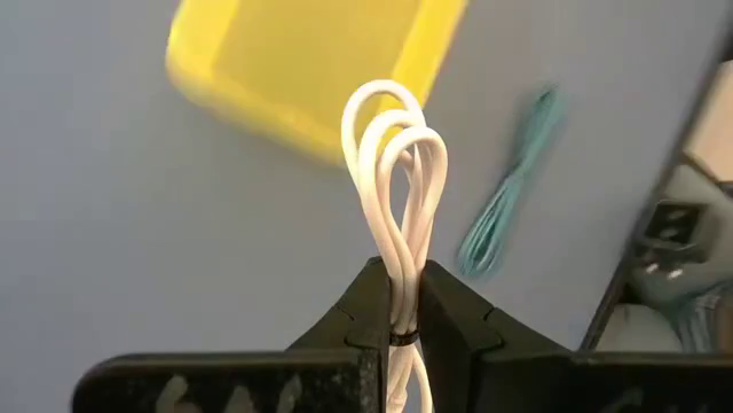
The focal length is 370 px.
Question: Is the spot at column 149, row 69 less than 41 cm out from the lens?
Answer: Yes

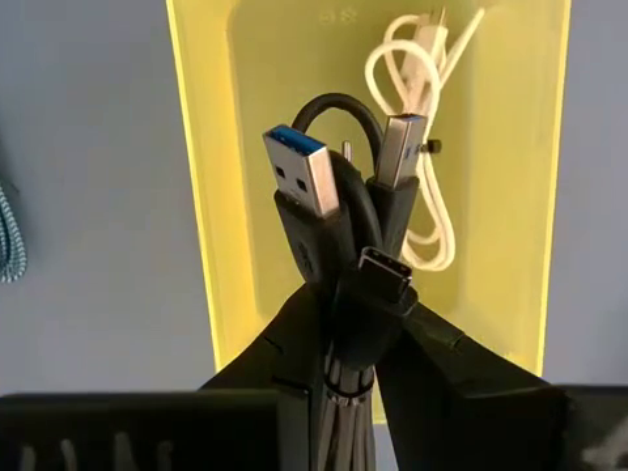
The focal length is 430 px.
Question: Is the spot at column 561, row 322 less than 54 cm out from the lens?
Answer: Yes

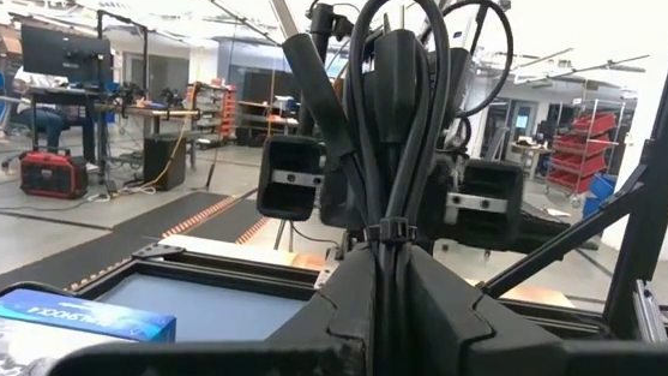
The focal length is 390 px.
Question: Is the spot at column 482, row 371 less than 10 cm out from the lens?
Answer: Yes

